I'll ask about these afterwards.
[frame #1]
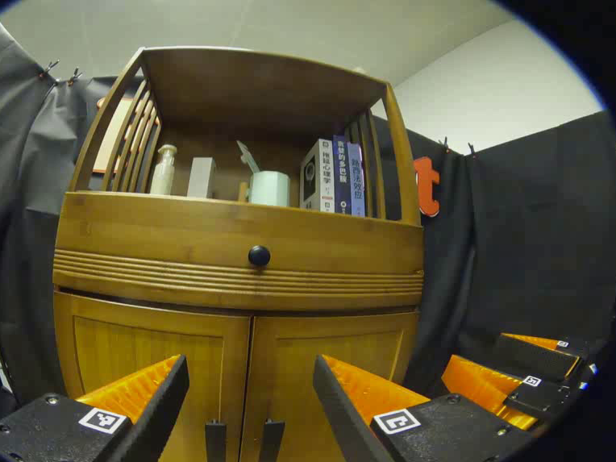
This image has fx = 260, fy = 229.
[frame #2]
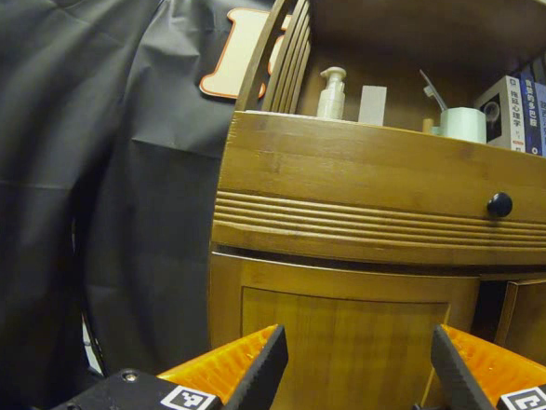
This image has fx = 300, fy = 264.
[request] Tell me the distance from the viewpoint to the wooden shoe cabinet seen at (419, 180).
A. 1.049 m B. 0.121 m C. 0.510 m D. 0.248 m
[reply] D
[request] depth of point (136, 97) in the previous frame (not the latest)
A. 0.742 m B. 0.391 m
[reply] B
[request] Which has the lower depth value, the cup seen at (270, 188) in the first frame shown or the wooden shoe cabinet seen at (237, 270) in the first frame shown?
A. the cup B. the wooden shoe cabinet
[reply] B
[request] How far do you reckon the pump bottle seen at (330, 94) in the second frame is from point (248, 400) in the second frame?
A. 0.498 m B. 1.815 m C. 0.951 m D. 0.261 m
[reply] A
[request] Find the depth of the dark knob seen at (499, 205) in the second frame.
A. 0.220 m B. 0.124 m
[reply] A
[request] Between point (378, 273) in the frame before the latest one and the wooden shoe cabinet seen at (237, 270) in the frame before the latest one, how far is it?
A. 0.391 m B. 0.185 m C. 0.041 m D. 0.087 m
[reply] B
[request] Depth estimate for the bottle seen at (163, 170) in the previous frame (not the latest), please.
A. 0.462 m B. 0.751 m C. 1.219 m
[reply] A
